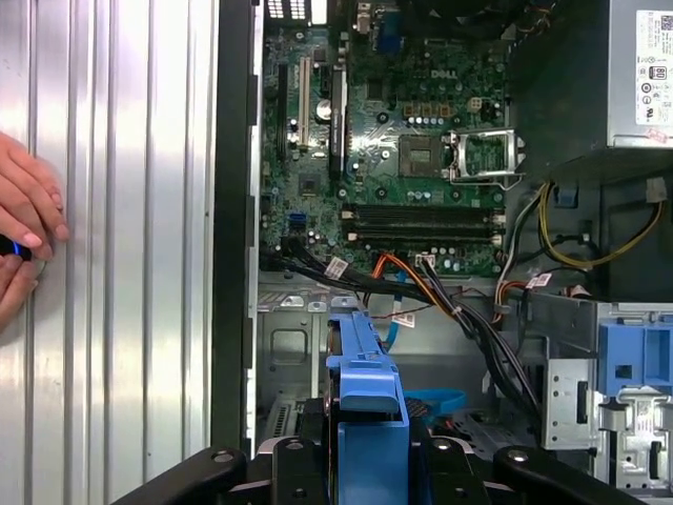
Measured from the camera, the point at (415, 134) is 417 mm away.
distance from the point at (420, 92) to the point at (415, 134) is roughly 43 mm
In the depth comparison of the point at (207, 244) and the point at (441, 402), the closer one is the point at (441, 402).
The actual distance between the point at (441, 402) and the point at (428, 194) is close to 218 mm.
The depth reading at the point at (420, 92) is 418 mm.
